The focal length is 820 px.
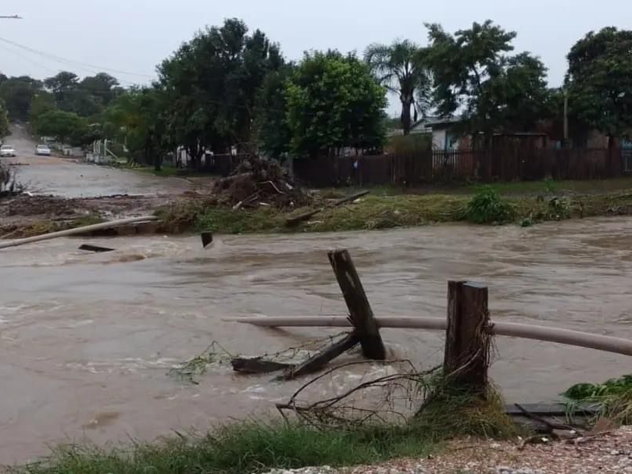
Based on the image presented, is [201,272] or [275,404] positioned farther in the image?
[201,272]

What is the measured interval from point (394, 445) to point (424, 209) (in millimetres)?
17905

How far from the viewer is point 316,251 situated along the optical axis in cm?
1796

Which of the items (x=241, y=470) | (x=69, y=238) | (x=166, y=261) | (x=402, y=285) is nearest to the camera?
(x=241, y=470)

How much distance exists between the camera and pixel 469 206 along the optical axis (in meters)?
22.4

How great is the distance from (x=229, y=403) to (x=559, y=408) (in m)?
2.92

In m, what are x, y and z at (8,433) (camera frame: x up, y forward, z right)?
(-1.62, 6.85, -2.53)

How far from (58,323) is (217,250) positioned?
7.67m

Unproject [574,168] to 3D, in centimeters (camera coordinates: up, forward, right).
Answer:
(278, 3255, 1044)

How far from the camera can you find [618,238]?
19.3 m

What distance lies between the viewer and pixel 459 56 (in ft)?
104

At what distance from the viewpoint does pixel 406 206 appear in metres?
23.1

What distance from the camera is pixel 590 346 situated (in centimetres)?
660

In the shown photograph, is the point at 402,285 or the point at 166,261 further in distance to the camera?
the point at 166,261

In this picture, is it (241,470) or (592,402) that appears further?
(592,402)

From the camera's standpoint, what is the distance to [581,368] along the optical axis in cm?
810

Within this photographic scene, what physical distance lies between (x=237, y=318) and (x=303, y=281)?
342cm

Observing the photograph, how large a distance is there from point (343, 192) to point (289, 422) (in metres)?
24.5

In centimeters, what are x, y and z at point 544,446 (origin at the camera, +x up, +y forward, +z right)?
(-129, 499, 141)

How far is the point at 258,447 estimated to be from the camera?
16.6ft

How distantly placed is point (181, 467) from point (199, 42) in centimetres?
4253

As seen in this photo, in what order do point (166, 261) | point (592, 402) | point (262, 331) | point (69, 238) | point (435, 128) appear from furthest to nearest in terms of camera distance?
point (435, 128) > point (69, 238) > point (166, 261) > point (262, 331) > point (592, 402)

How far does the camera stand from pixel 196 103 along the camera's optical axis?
45669mm
